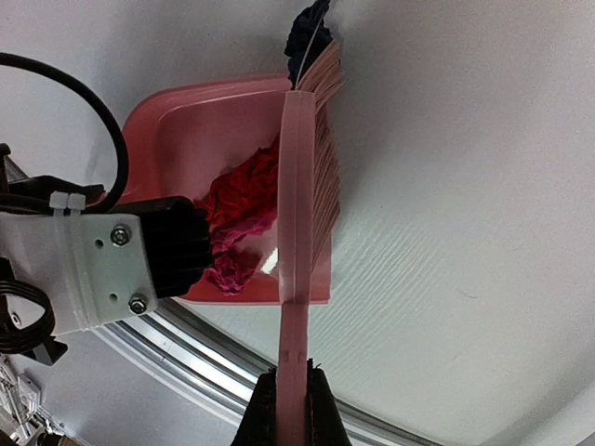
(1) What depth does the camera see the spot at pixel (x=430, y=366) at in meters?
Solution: About 0.225 metres.
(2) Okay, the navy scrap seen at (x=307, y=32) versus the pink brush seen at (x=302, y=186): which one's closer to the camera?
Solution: The pink brush is the nearer one.
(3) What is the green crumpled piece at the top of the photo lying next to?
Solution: It's dark blue, not green; it's by the brush's tip.
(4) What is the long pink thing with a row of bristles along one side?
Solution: It is a hand brush.
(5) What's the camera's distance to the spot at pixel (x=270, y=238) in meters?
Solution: Looks like 0.205 metres.
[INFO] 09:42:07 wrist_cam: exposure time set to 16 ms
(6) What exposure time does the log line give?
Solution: 16 ms
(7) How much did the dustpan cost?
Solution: I can't tell its price from the photo.
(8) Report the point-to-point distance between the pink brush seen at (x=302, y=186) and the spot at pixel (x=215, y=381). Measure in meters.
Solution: Around 0.239 metres, point to point.
